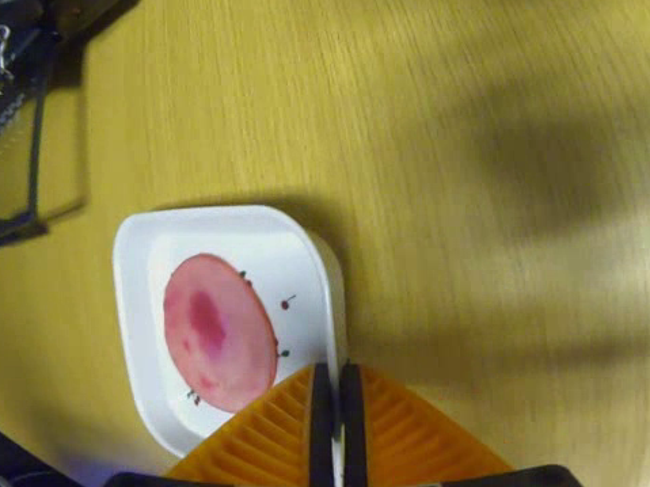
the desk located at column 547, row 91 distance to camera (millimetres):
135
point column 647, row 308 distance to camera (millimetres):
128
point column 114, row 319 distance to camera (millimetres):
262
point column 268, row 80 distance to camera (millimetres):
185
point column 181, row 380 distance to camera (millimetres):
222
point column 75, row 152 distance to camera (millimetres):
260
